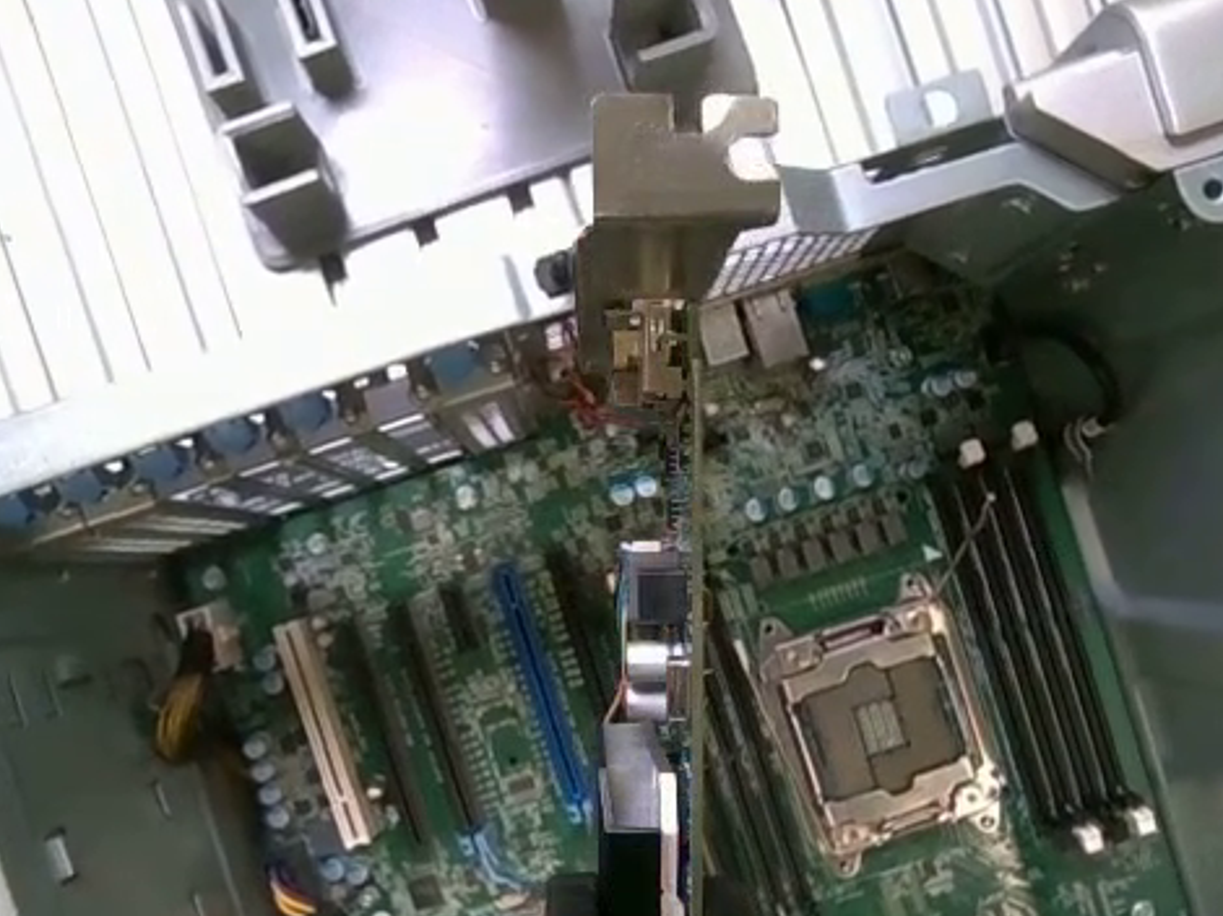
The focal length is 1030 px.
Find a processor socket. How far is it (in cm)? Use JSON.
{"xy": [870, 703], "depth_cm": 38.0}
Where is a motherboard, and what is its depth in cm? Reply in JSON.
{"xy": [927, 787], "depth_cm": 38.1}
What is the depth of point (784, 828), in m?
0.38
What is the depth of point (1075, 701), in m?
0.38
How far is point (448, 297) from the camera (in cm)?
23.2
